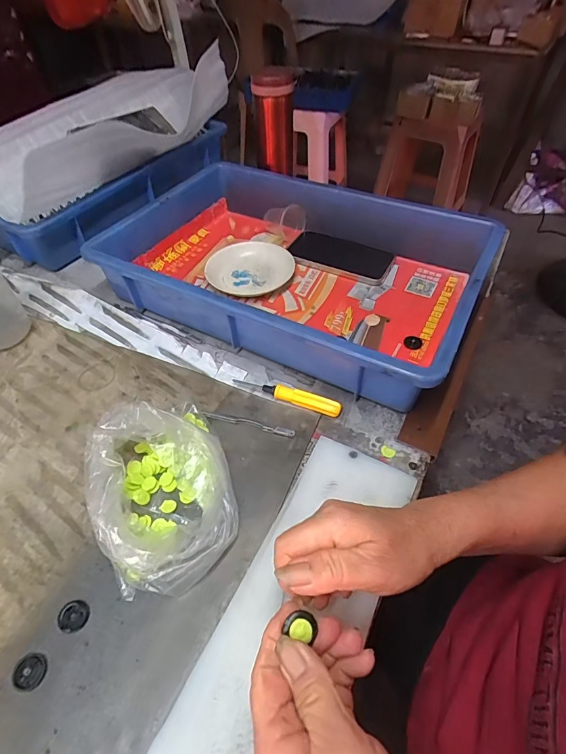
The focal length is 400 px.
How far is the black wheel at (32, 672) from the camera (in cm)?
26.5
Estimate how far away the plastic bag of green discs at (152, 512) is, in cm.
32.0
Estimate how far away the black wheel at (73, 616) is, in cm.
28.6
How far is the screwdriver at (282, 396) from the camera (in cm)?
41.3
